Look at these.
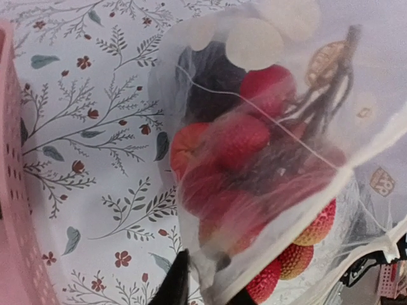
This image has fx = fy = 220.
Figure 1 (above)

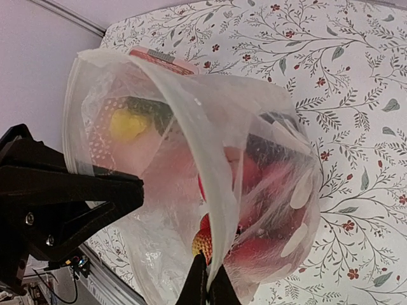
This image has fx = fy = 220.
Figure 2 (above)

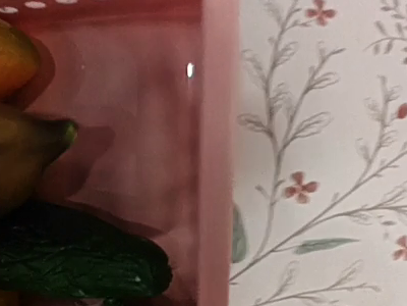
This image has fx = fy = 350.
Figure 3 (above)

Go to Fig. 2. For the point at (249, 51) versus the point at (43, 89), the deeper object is the point at (43, 89).
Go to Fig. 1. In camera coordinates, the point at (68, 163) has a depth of 169 mm.
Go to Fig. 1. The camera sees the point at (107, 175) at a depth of 186 mm.
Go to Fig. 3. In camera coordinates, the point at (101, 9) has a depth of 126 mm.
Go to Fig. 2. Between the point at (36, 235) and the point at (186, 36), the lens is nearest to the point at (36, 235).
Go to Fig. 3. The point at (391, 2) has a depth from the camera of 128 mm.
